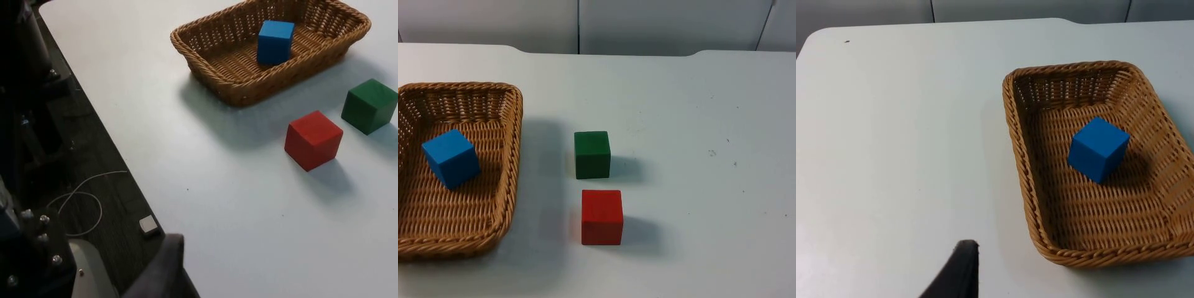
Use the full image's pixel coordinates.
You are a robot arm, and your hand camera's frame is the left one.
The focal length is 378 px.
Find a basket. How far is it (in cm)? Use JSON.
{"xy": [237, 87], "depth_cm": 52.7}
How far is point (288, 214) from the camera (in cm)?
45.6
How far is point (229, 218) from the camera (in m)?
0.456
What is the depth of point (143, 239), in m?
1.265
